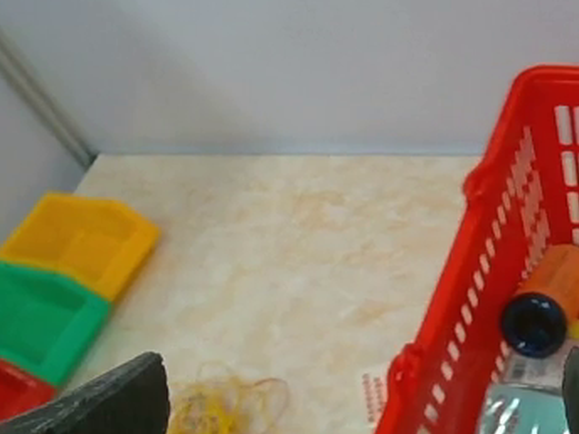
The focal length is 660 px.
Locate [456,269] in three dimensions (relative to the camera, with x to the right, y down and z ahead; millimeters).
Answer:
(117, 37, 449)

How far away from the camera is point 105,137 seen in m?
1.14

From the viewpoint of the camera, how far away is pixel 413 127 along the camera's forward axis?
0.87m

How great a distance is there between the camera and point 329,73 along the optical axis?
0.86 m

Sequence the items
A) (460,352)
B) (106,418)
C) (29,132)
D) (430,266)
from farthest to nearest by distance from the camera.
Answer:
(29,132), (430,266), (460,352), (106,418)

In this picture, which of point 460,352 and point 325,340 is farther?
point 325,340

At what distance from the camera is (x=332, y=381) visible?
699mm

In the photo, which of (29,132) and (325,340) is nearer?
(325,340)

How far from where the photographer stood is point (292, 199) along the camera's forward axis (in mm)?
908

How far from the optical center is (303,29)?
81.6 cm

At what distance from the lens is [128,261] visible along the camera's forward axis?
2.935 feet

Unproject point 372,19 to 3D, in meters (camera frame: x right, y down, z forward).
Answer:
(0.097, -0.225, 0.767)

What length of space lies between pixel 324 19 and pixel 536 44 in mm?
246

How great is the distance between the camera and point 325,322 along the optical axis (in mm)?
753

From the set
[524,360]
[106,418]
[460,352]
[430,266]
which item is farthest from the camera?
[430,266]

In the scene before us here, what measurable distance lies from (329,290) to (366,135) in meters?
0.25

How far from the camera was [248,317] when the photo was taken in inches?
31.56

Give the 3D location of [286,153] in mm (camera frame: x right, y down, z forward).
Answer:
(-1, -90, 976)

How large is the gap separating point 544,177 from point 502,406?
0.732ft

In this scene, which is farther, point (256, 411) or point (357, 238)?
point (357, 238)

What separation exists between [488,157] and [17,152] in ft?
2.72

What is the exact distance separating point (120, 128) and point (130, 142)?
0.097 feet

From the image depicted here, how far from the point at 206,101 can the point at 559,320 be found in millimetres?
643
